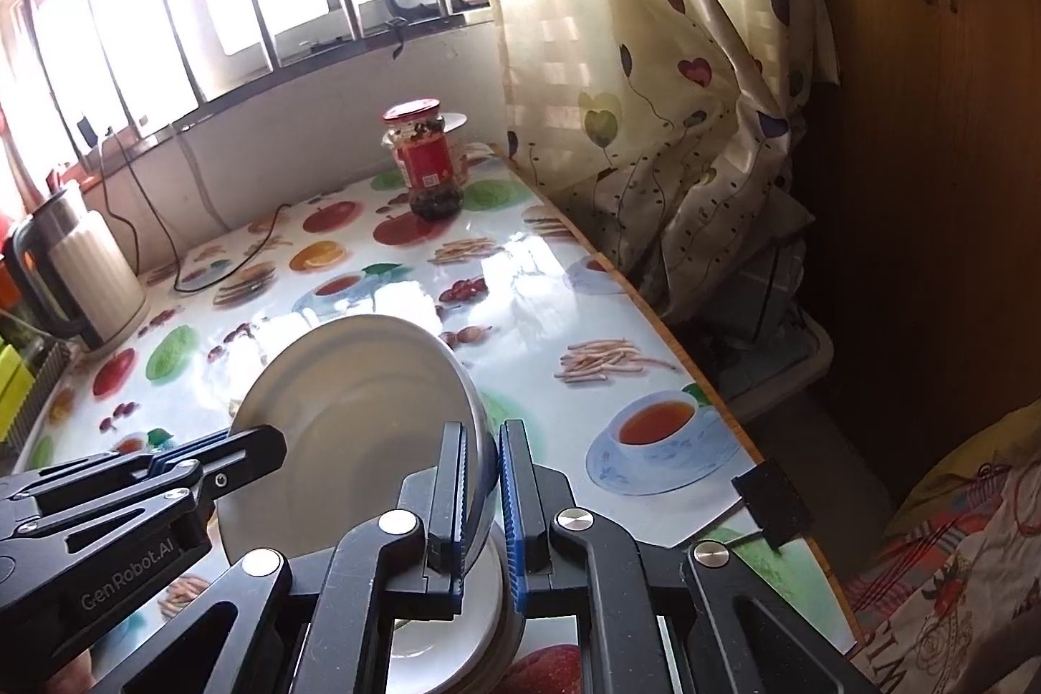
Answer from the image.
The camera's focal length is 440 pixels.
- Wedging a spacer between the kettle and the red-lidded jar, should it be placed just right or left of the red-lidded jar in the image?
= left
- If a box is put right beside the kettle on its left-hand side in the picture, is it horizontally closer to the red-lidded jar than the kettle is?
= no
